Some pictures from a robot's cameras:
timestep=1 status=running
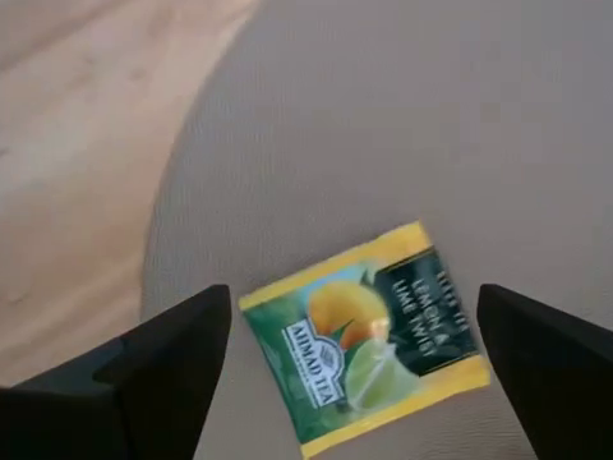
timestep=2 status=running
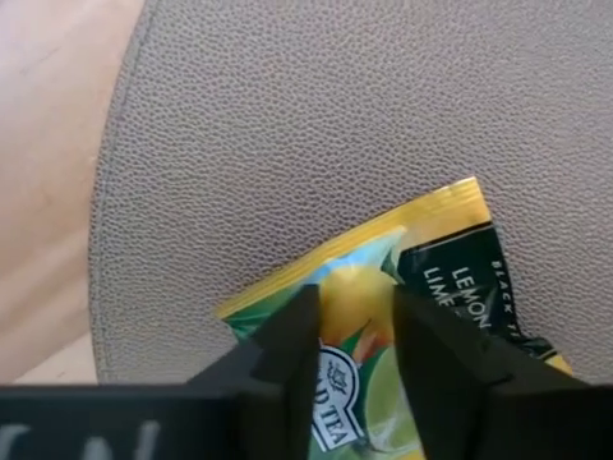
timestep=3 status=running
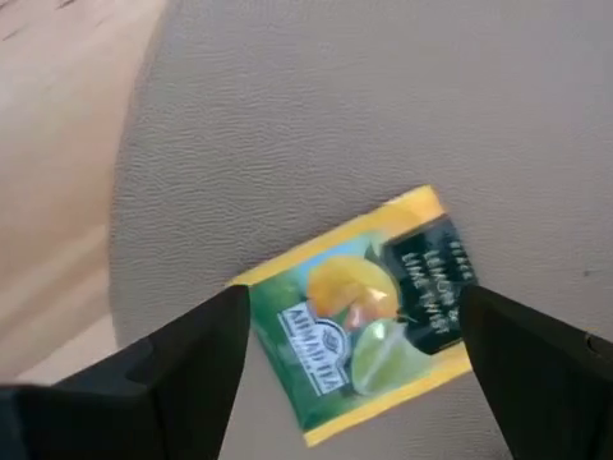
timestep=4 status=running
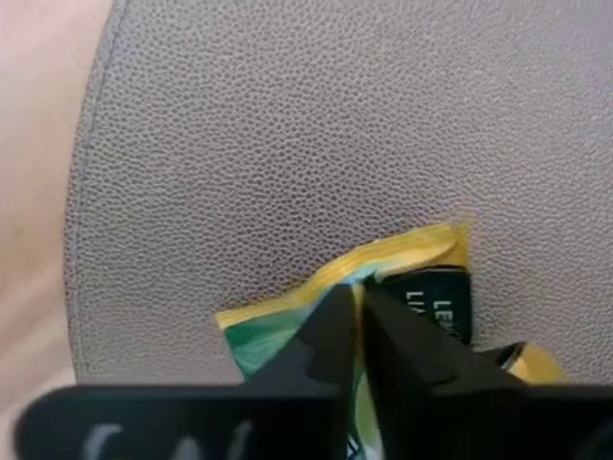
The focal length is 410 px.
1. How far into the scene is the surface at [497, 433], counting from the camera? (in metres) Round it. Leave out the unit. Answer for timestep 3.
0.15
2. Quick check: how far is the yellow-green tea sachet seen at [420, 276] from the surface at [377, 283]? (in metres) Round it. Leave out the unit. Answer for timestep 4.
0.01
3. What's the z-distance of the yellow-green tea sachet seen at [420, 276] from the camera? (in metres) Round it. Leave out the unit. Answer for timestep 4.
0.10
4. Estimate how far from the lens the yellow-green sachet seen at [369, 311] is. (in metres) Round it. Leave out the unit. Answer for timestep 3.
0.14
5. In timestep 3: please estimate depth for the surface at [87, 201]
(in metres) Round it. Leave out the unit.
0.13
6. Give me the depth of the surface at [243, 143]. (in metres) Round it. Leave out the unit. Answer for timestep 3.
0.13
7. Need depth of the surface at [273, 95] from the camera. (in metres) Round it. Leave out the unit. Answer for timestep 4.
0.10
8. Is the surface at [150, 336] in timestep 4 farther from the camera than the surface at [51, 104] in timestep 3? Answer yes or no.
no
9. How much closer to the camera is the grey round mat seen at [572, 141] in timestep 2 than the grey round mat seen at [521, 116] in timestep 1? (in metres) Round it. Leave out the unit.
0.06
